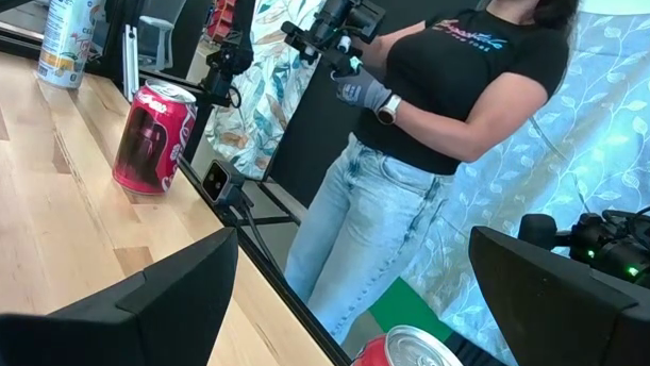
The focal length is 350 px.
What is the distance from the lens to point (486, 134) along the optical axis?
0.652 m

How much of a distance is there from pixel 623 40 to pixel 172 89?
99.5cm

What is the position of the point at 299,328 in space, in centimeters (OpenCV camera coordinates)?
(-2.5, 14.0, 32.9)

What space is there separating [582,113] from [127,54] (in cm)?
102.3

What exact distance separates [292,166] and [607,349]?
7.897 feet

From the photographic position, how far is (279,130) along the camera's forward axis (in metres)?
2.369

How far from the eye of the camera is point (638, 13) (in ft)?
2.589

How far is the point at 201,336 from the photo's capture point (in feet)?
0.266

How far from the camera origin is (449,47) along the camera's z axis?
0.702 metres

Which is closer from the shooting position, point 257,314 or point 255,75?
point 257,314

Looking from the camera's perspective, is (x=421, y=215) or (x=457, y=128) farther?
(x=421, y=215)

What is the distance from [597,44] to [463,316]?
0.806 meters

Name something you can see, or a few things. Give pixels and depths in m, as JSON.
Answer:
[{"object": "red can", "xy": [401, 353], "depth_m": 0.191}, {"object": "person", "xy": [430, 139], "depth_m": 0.665}]

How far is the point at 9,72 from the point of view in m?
0.508

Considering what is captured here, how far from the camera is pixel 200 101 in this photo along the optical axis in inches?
33.11

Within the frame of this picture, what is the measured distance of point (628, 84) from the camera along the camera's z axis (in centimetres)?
78.3

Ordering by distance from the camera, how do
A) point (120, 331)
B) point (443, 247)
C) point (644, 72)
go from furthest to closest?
point (443, 247) > point (644, 72) > point (120, 331)

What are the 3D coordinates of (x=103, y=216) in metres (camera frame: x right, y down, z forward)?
(-0.222, 0.034, 0.343)
